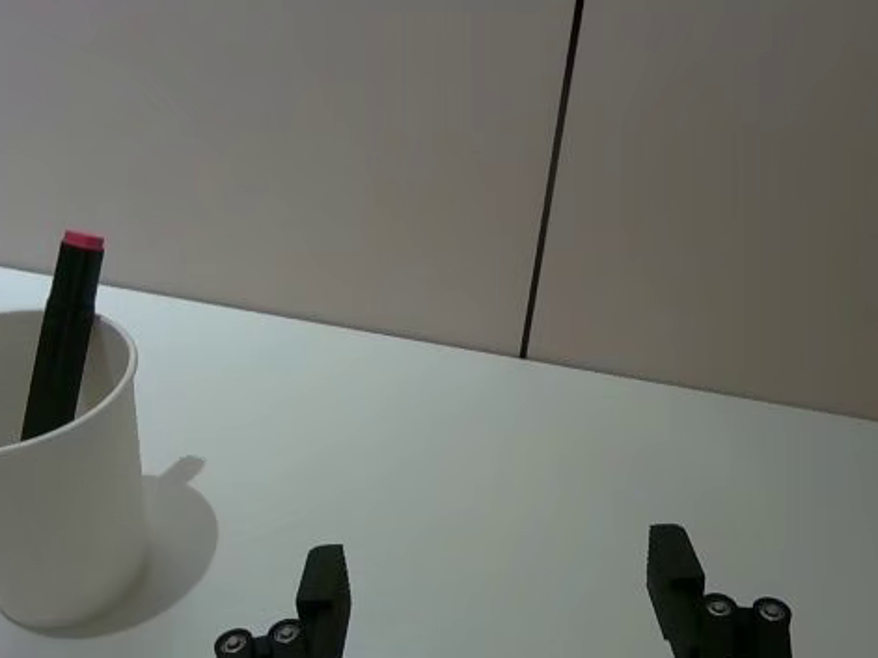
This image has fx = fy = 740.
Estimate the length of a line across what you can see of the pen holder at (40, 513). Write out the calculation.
Actual span ≈ 12.9 cm
Edges: (8, 314), (23, 623)
Span in the image = sqrt((23 - 8)^2 + (623 - 314)^2) = 309 px
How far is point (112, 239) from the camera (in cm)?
49.1
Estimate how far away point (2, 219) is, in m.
0.495
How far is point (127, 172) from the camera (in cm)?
45.9
